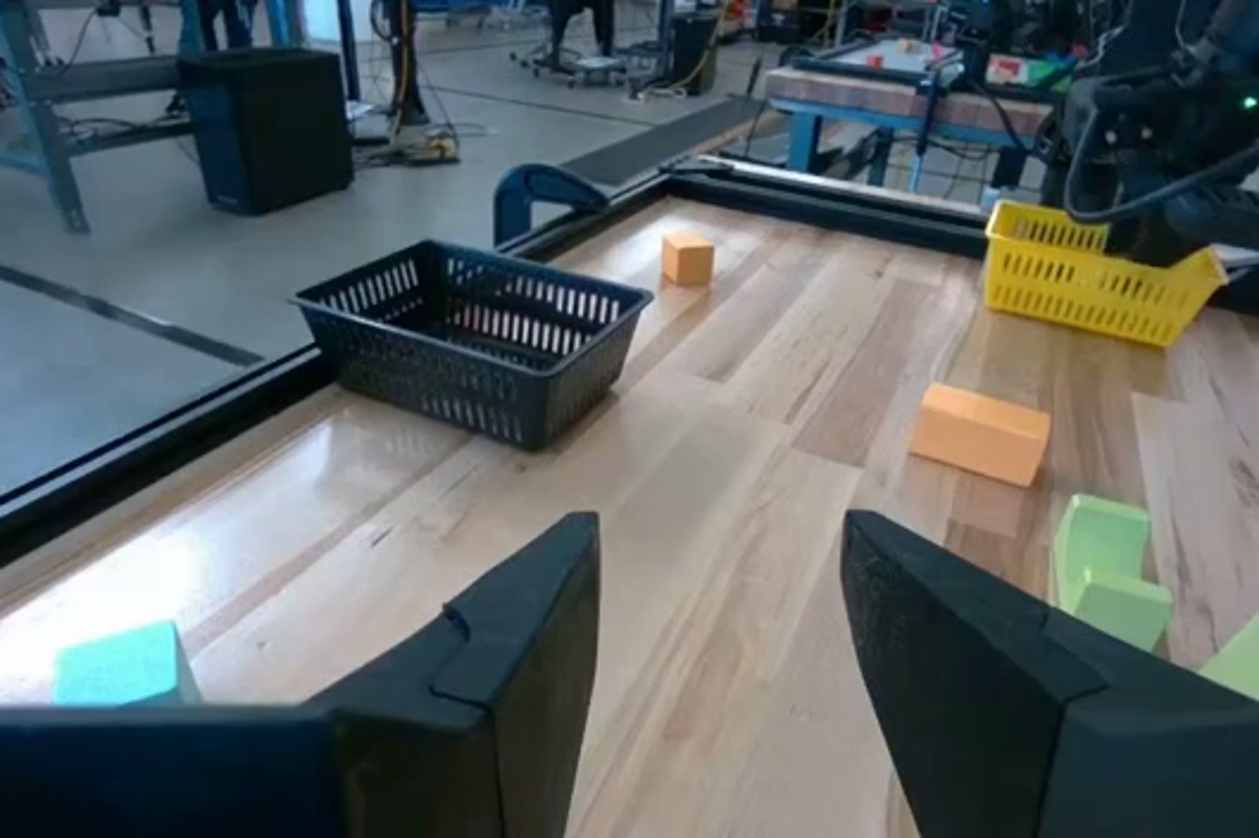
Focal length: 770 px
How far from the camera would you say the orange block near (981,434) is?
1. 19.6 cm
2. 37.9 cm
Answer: 2
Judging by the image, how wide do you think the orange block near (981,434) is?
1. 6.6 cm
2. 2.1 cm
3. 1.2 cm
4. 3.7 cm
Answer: 4
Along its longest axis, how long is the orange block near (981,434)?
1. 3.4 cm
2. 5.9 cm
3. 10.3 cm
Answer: 2
